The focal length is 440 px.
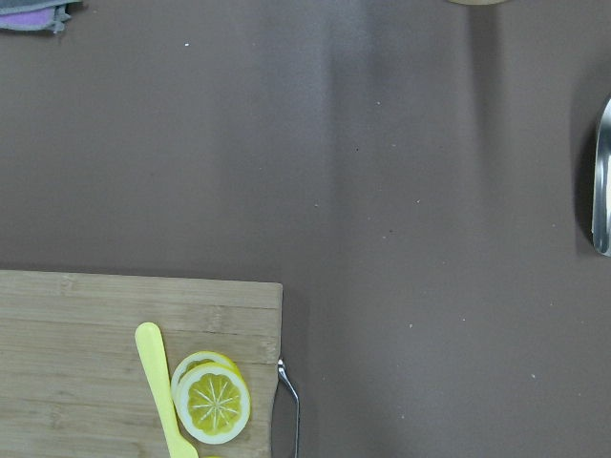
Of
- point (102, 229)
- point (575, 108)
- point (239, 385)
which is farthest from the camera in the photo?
point (102, 229)

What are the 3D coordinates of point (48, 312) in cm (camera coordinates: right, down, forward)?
(-22.4, 7.4, 38.3)

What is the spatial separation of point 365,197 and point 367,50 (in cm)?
13.1

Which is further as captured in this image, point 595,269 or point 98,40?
point 98,40

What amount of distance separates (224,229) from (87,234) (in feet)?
0.420

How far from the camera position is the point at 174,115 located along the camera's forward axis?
1.319 ft

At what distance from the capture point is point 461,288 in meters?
0.365

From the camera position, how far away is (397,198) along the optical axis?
376 mm

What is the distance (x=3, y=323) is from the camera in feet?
1.266

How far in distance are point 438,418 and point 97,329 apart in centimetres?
29.4

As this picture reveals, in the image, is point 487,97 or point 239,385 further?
point 487,97

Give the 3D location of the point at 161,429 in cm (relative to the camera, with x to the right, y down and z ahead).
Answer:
(-12.0, 16.7, 36.4)

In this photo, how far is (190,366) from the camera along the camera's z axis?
1.174 feet

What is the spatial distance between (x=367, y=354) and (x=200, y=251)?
0.168m

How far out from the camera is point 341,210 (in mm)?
380

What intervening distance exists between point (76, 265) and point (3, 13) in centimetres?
25.3

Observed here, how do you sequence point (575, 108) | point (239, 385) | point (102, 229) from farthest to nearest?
1. point (102, 229)
2. point (575, 108)
3. point (239, 385)

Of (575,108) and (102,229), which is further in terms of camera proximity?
(102,229)

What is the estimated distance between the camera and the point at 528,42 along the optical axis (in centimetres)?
37.5

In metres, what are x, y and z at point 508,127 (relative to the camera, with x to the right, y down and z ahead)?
(0.170, -0.084, 0.371)

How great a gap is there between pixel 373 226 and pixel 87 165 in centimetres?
26.7

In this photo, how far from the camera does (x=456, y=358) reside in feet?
1.186

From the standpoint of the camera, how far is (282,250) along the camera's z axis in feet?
1.255
